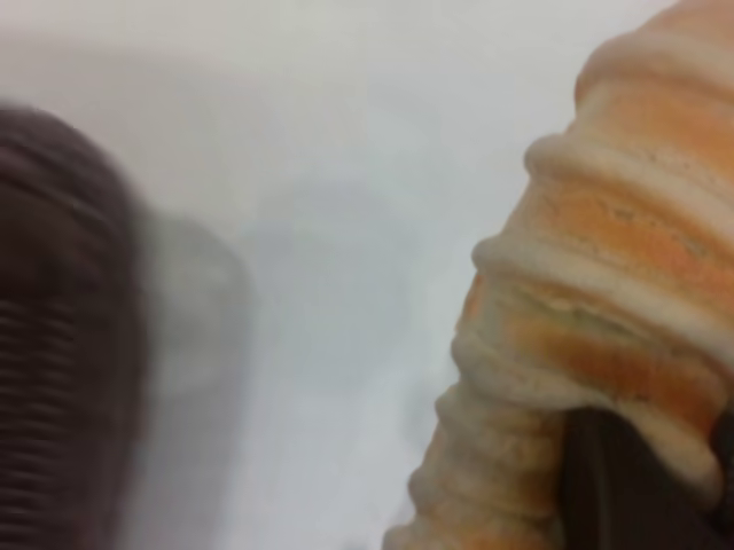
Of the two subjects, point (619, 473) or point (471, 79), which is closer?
point (619, 473)

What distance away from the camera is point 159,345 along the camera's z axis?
255mm

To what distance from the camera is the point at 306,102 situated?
269 mm

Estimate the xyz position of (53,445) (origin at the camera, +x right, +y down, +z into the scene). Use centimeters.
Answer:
(-10.4, 5.6, 23.8)

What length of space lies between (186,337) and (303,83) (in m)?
0.107

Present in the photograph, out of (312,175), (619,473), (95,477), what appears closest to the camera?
(619,473)

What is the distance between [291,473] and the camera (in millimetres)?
245

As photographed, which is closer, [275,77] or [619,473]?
[619,473]

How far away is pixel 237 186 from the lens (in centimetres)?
26.4

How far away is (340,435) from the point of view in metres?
0.247

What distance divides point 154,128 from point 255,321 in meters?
0.085

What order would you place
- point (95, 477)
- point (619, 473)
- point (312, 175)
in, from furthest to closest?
point (312, 175) → point (95, 477) → point (619, 473)

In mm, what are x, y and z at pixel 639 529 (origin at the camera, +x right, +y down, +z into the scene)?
(34, 31, 86)

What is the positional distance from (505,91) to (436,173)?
0.137ft

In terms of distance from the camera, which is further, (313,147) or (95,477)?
(313,147)

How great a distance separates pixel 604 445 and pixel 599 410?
1.1cm

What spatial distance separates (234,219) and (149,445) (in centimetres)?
8.7

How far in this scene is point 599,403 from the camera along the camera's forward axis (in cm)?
12.1

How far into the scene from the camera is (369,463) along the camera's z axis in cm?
24.5

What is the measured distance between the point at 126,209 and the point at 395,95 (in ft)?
0.360

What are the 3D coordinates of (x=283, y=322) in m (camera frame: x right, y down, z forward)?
(-0.028, 0.015, 0.255)

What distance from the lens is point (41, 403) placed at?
239 millimetres

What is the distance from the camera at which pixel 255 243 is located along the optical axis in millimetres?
260
